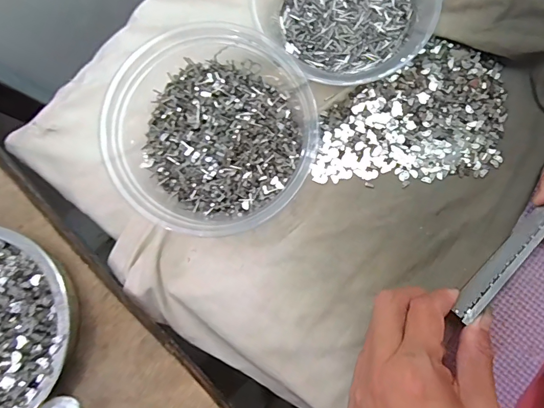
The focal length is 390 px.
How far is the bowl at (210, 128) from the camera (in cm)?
26.5
